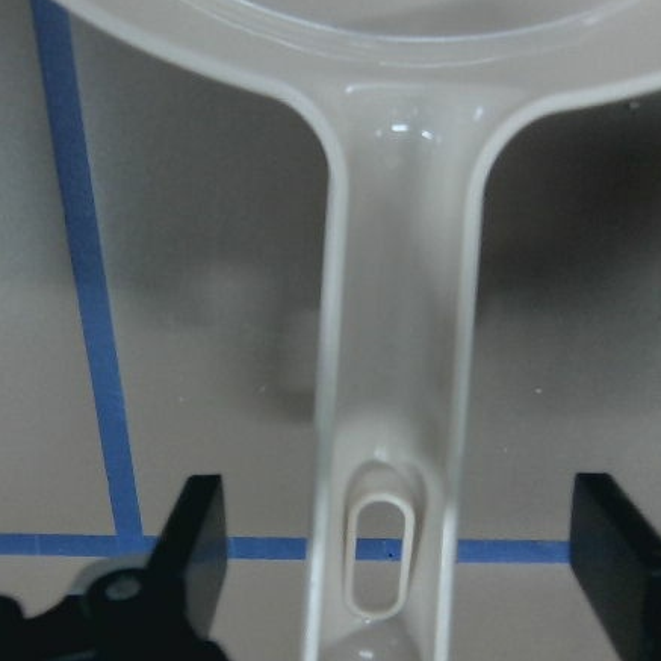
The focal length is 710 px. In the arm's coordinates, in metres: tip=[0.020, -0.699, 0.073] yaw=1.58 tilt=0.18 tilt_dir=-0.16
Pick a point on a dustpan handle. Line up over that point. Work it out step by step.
Dustpan handle: at (394, 413)
Going straight down, the gripper lands at: (400, 494)
Gap right in the image: about -0.002 m
Gap up in the image: about 0.024 m
Image right, in the arm's axes = (cos(yaw), sin(yaw)) = (cos(1.58), sin(1.58)) = (-0.009, 1.000)
Image up, in the arm's axes = (-sin(yaw), cos(yaw)) = (-1.000, -0.009)
Move = gap right * image right + gap up * image up = -0.002 * (-0.009, 1.000) + 0.024 * (-1.000, -0.009) = (-0.024, -0.002) m
New position = tip + move = (0.020, -0.699) + (-0.024, -0.002) = (-0.004, -0.701) m
Distance to move = sqrt((-0.024)^2 + (-0.002)^2) = 0.024 m
Lined up to begin with (within 0.02 m)? 0.024 >= 0.02, so no
